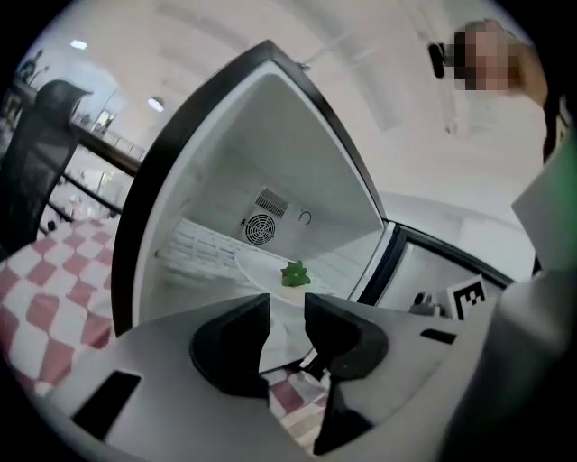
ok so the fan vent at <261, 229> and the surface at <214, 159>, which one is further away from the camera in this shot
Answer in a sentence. I think the fan vent at <261, 229>.
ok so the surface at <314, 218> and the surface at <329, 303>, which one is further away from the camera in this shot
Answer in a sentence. I think the surface at <314, 218>.
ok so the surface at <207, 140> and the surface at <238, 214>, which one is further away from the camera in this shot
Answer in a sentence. I think the surface at <238, 214>.
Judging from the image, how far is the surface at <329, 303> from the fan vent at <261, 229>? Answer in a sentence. My estimate is 11.0 inches.
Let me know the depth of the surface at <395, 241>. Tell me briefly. Looks like 10.4 inches.
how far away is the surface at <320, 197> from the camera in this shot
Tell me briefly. Roughly 12.2 inches from the viewpoint.
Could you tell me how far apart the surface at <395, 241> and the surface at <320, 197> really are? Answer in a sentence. I get 8.0 inches.
